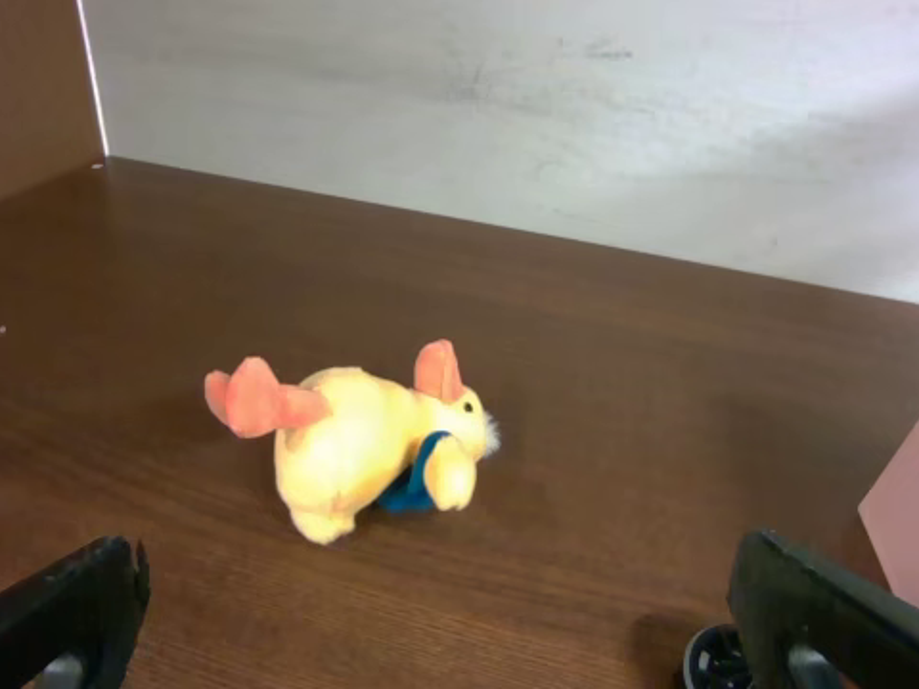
Could you work out how far sideways the hand has to go to line up with the black wheel at (718, 642)?
Answer:
Approximately 10.7 centimetres to the right.
Give the depth of the black wheel at (718, 642) relative to the camera.
Answer:
24.0 centimetres from the camera.
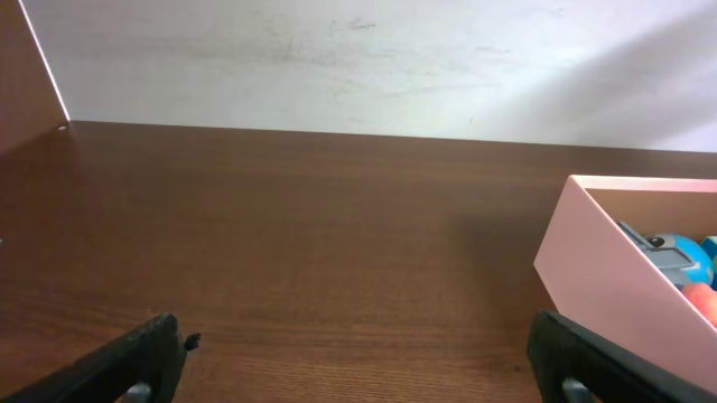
Could you work out how far sideways the hand has to go to line up with the blue round toy at (700, 273)?
Answer:
Approximately 27.3 centimetres to the right.
Give the depth of the blue round toy at (700, 273) relative to the camera.
Answer:
29.0 centimetres from the camera.
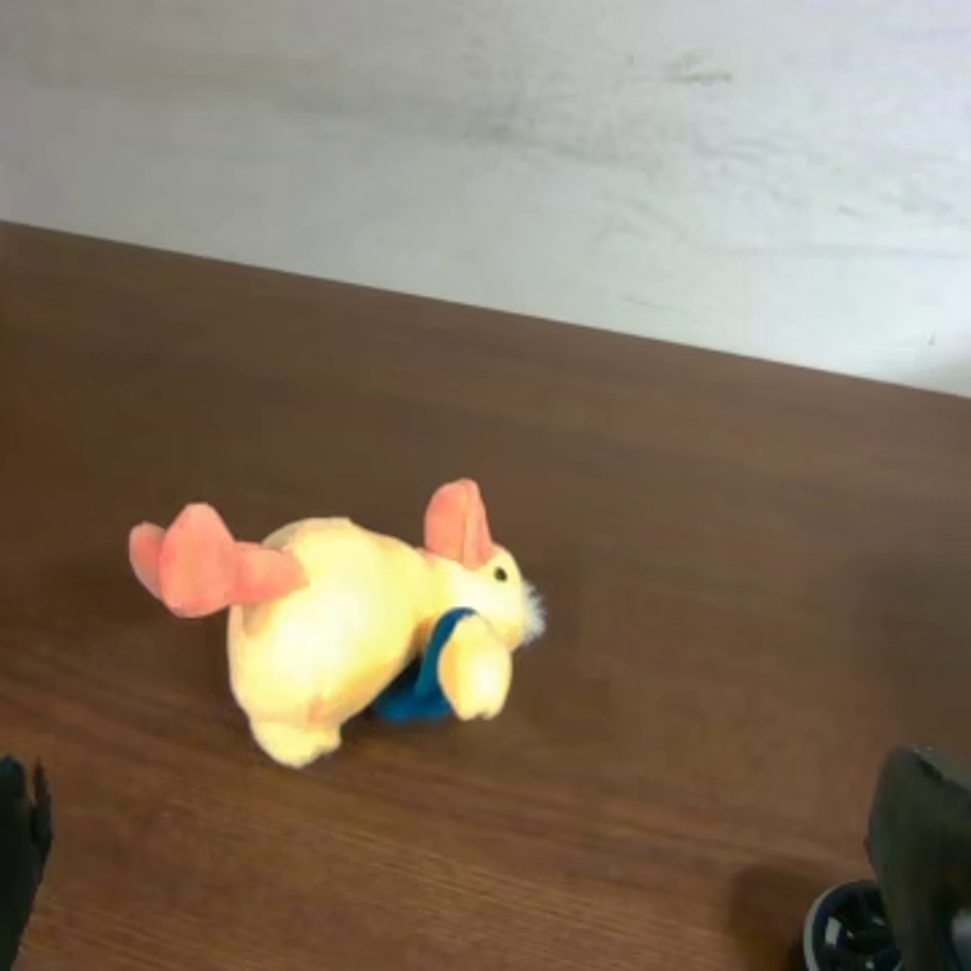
Could you work out how far sideways the hand has to go to line up with the yellow plush duck at (381, 624)?
Answer:
Approximately 2.7 centimetres to the left.
Give the depth of the yellow plush duck at (381, 624) relative to the camera.
Answer:
27.9 centimetres from the camera.
